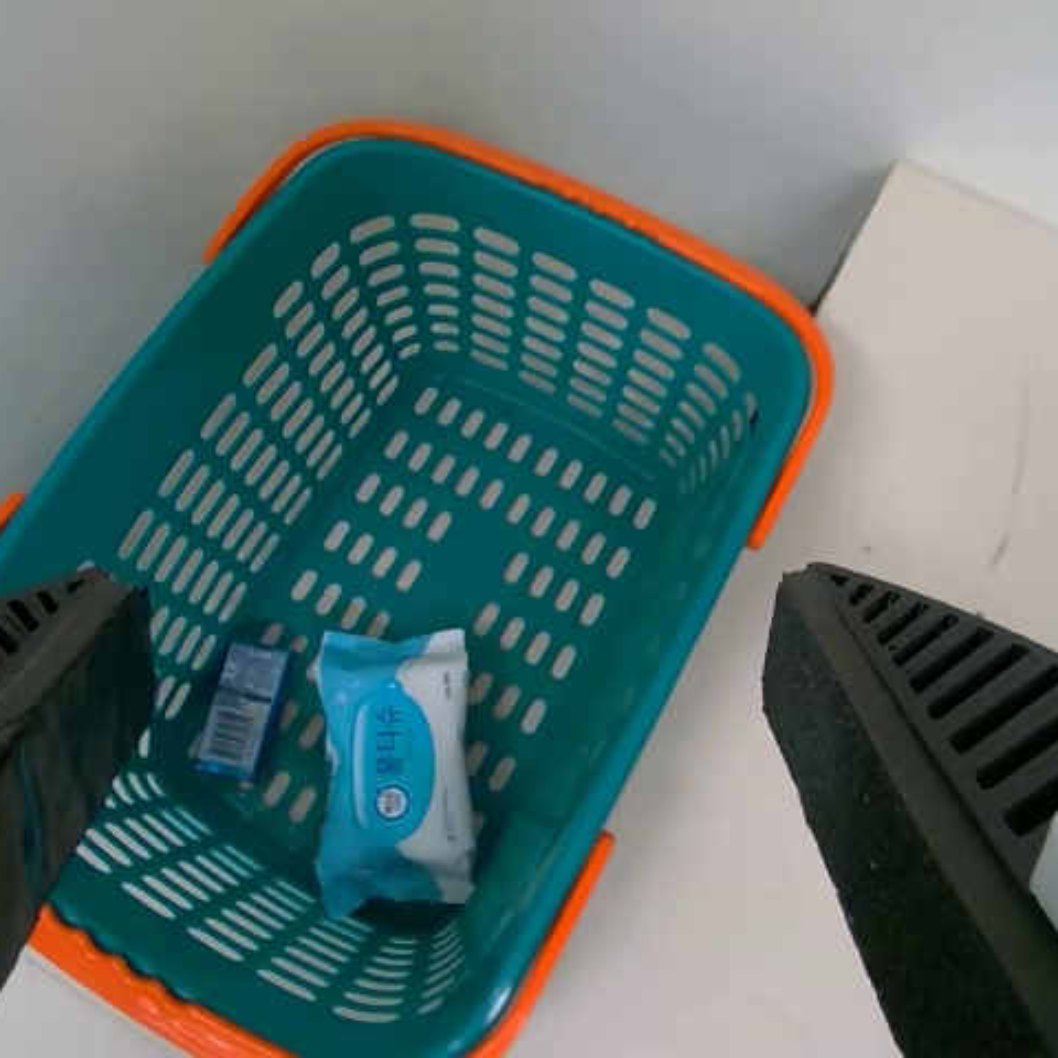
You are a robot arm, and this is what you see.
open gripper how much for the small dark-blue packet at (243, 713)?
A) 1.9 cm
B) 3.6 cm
B)
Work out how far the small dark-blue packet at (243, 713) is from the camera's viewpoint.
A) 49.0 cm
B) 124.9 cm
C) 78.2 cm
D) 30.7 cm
A)
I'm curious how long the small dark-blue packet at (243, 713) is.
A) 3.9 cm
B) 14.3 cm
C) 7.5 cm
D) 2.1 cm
C)
